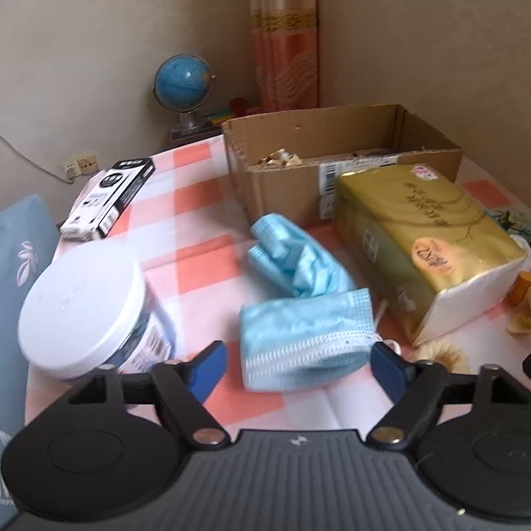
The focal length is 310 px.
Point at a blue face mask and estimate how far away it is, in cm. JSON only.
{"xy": [296, 343], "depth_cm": 16.6}
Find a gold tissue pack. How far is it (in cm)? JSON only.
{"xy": [423, 242], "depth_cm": 17.5}
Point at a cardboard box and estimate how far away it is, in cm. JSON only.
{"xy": [332, 133], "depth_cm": 34.6}
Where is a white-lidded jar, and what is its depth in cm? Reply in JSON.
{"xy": [92, 310], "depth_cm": 13.9}
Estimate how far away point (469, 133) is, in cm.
36.8
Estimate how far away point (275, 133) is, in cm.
32.8
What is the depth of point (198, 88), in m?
0.832
